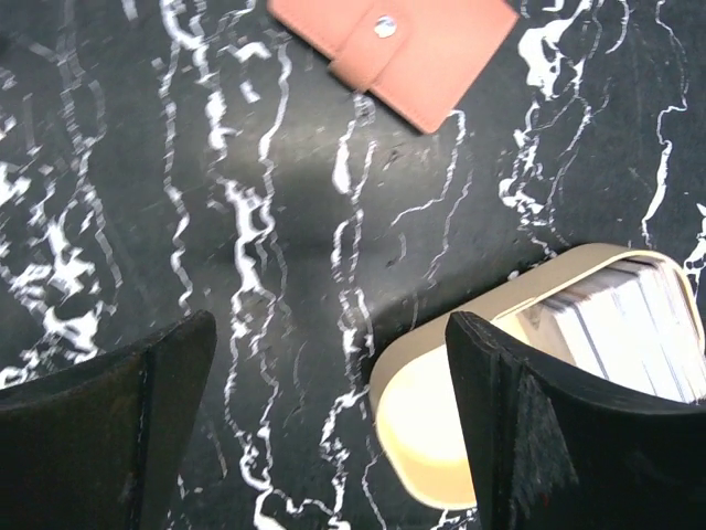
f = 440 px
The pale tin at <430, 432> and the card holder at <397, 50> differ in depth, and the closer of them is the card holder.
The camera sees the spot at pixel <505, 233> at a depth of 26.3 cm.
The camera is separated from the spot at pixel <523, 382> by 9.2 cm.
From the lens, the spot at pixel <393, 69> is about 21.8 cm away.
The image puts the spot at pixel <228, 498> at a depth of 27.8 cm.
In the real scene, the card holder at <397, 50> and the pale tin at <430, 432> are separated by 22.1 cm, point to point.
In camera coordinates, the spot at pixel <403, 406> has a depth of 26.6 cm.
